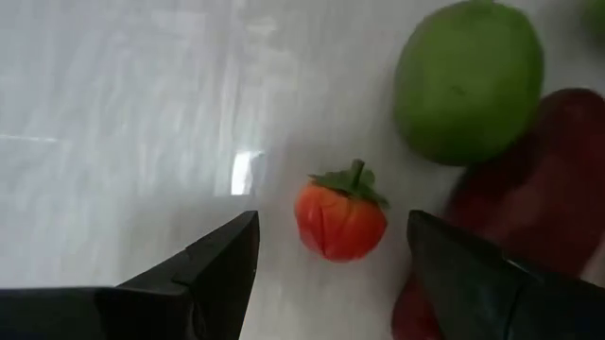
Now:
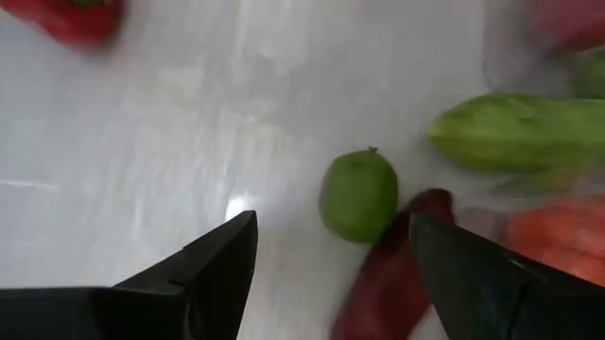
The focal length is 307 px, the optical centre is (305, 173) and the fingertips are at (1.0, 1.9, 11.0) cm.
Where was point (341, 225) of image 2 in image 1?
[429, 130]
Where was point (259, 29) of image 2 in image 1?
out of view
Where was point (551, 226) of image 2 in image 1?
out of view
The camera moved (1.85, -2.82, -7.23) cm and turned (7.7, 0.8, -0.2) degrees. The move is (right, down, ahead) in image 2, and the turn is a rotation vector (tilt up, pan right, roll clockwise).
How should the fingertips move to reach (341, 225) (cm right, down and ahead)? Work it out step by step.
Same point in image 1: (429, 130)
Lens distortion: small
Without the rotation = (429, 130) rotated by (-7.7, -0.8, 0.2) degrees = (423, 172)
Parallax in x = 423 - 341 = 82 px
Pixels from centre = 423 - 305 = 118 px
Depth = (focal length * move right - pixels from centre * move ahead) / parallax = (307 * 1.85 - 118 * (-7.23)) / 82 = (567.95 - (-853.14)) / 82 = 1421.09 / 82 = 17.3 cm
Right of the camera = (x - centre x) * depth / focal length = (341 - 305) * 17.3 / 307 = 2.0 cm
Down from the camera = (y - centre y) * depth / focal length = (225 - 173) * 17.3 / 307 = 2.9 cm
Offset = (right, down, depth) - fingertips = (2.0, 2.9, 17.3) - (1.0, 1.9, 11.0) = (1.0, 1.0, 6.3) cm
If I closed now, would that point be between the fingertips? no
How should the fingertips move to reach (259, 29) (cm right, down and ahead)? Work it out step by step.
Same point in image 1: out of view, so can't triangulate
Estimated depth: about 21.5 cm
Right of the camera = (x - centre x) * depth / focal length = (259 - 305) * 21.5 / 307 = -3.2 cm
Down from the camera = (y - centre y) * depth / focal length = (29 - 173) * 21.5 / 307 = -10.1 cm
Offset = (right, down, depth) - fingertips = (-3.2, -10.1, 21.5) - (1.0, 1.9, 11.0) = (-4.2, -12.0, 10.5) cm
If I closed now, would that point be between the fingertips? no
